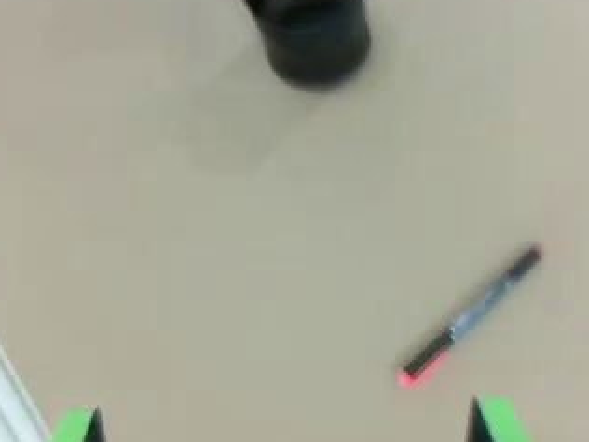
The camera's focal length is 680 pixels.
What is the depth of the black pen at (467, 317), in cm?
47.4
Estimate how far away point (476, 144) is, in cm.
47.8
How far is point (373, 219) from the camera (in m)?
0.480
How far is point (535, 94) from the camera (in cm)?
47.8
